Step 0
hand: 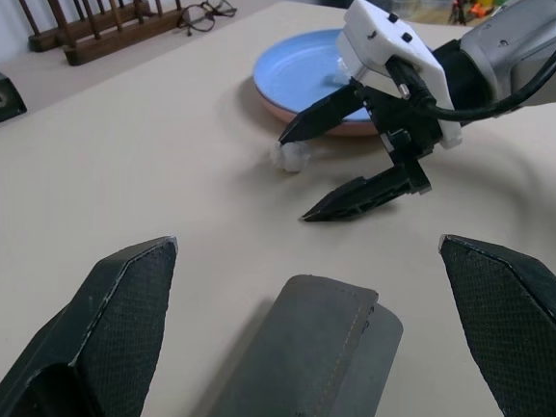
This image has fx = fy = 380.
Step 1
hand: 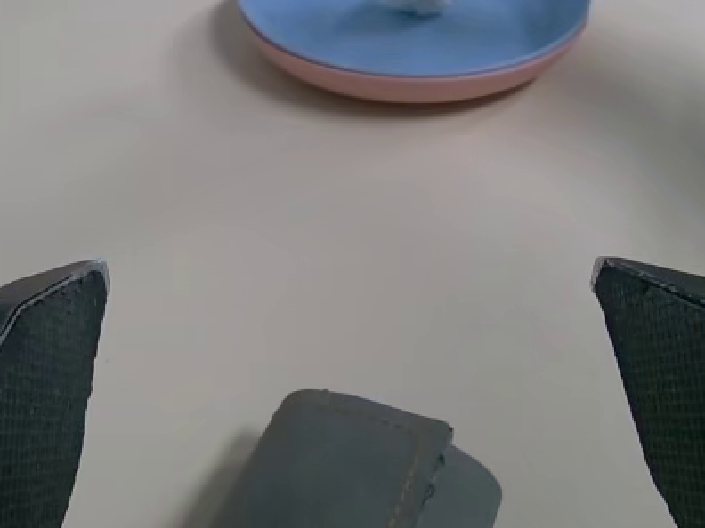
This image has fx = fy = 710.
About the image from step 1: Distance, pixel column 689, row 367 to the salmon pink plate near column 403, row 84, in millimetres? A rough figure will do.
As the crow flies, pixel column 689, row 367 to the salmon pink plate near column 403, row 84 is 262 mm.
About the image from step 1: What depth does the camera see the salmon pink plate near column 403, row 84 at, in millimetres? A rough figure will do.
The estimated depth of the salmon pink plate near column 403, row 84 from the camera is 328 mm.
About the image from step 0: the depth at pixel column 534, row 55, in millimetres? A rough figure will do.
The camera is separated from pixel column 534, row 55 by 225 mm.
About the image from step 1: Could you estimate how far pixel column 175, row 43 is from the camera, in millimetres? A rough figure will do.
The distance from the camera to pixel column 175, row 43 comes out to 391 mm.
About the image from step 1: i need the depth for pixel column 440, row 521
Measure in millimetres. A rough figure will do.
The depth at pixel column 440, row 521 is 173 mm.
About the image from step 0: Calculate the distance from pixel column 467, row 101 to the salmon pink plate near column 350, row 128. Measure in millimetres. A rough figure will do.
A straight line from pixel column 467, row 101 to the salmon pink plate near column 350, row 128 would be 101 mm long.
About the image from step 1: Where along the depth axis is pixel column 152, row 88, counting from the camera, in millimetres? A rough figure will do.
The range from the camera to pixel column 152, row 88 is 358 mm.
